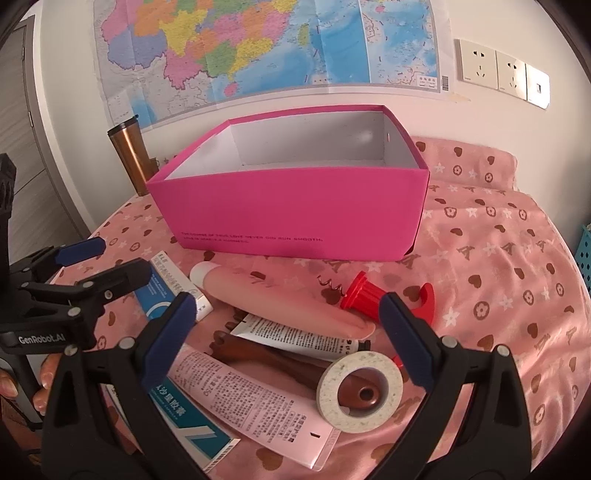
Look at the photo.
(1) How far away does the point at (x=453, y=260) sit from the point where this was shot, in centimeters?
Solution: 19.5 cm.
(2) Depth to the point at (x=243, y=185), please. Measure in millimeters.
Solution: 197 mm.
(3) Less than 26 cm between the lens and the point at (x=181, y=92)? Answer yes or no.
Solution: No.
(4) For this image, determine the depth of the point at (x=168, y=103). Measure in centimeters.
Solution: 45.1 cm.
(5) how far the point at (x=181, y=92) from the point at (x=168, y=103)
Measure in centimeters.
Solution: 5.6 cm.
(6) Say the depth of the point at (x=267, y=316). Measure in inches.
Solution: 6.5 in.
